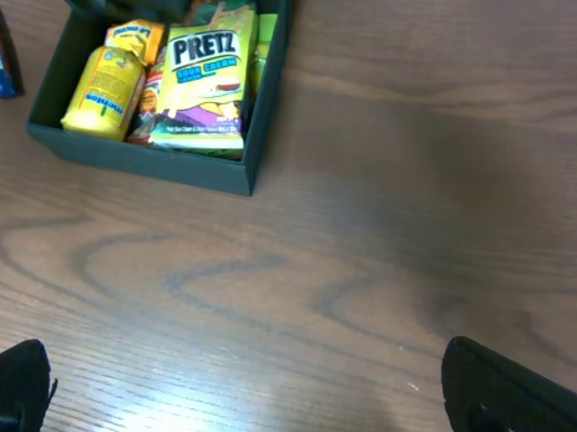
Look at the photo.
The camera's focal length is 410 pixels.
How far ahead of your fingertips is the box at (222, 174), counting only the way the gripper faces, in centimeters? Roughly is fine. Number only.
26

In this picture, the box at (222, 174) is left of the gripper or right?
left

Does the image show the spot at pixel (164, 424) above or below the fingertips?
below

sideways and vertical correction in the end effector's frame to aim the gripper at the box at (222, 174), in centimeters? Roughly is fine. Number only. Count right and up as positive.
-2, -4

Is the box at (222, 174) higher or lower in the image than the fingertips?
higher

